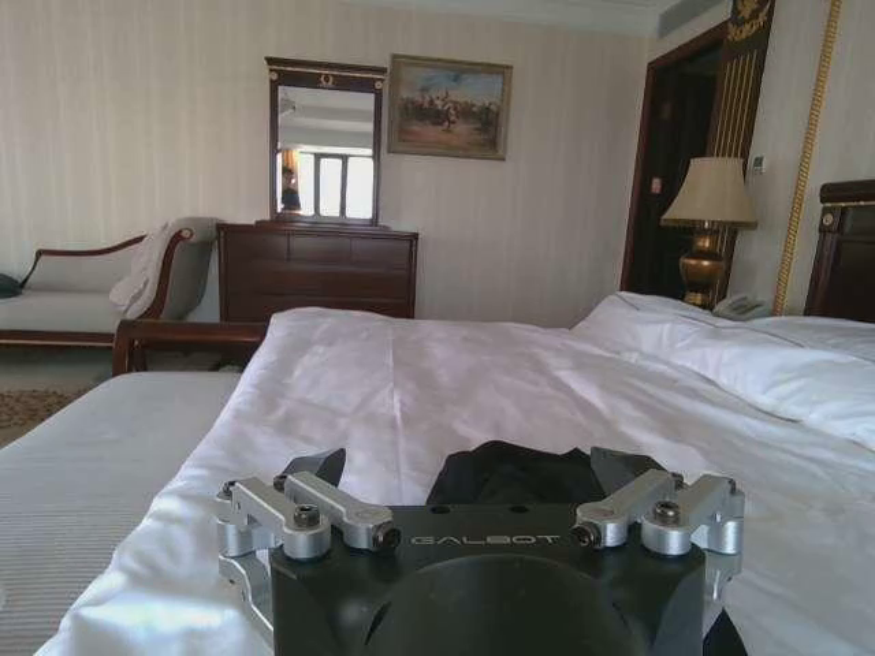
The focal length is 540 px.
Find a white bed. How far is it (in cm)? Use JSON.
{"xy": [453, 381], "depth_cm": 111.5}
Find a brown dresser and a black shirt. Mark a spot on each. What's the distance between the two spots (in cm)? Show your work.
Brown dresser: pixel (317, 269), depth: about 316.2 cm
Black shirt: pixel (514, 472), depth: about 66.5 cm
Difference in the image plane: about 98.4 cm
Depth difference = 316.2 - 66.5 = 249.7 cm
Straight-line distance = sqrt(difference in the image plane^2 + depth difference^2) = sqrt(98.4^2 + 249.7^2) = 268.4 cm
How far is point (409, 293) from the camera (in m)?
3.276
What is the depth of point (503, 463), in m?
0.676
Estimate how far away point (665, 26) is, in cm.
343.7
